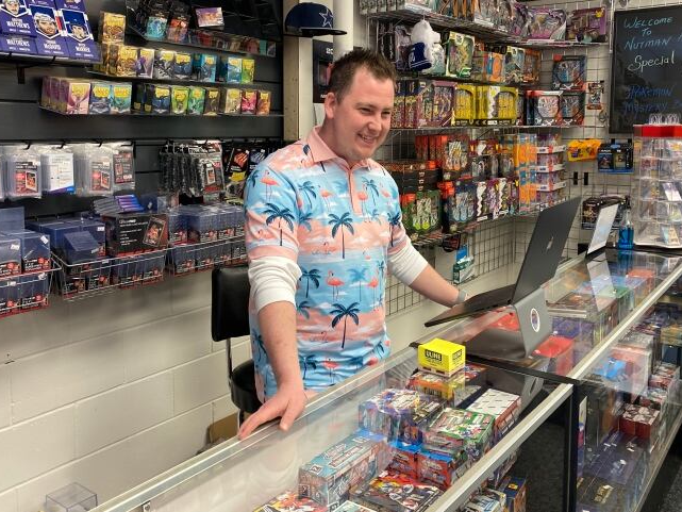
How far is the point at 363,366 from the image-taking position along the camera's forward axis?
2.03 m

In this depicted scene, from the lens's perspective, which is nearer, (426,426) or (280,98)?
(426,426)

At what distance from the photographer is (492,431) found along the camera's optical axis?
1384 mm

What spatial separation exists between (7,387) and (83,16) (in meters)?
1.36

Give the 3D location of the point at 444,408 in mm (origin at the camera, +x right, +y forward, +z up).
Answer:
(232, 1521, -342)

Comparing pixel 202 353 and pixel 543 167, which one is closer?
pixel 202 353

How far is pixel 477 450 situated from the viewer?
4.32 feet

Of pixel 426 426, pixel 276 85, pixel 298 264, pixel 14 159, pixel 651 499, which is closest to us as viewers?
pixel 426 426

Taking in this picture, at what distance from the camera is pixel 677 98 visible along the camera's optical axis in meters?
4.95

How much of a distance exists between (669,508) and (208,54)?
2.99 metres

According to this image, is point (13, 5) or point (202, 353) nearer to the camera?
point (13, 5)

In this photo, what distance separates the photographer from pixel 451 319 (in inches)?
70.4

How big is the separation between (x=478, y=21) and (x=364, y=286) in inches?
106

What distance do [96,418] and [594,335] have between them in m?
2.01

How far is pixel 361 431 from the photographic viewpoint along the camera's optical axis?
1426 millimetres

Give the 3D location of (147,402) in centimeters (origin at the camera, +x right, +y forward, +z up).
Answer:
(-86, 305, -65)

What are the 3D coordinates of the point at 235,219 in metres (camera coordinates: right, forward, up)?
(-0.45, 2.95, 0.16)

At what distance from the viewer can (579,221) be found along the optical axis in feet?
18.1

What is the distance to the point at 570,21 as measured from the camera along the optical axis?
5091 millimetres

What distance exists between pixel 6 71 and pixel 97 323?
1.00 meters

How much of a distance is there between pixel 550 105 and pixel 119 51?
3.37m

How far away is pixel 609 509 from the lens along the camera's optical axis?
2209mm

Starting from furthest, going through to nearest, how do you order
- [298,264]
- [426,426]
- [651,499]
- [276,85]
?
1. [276,85]
2. [651,499]
3. [298,264]
4. [426,426]
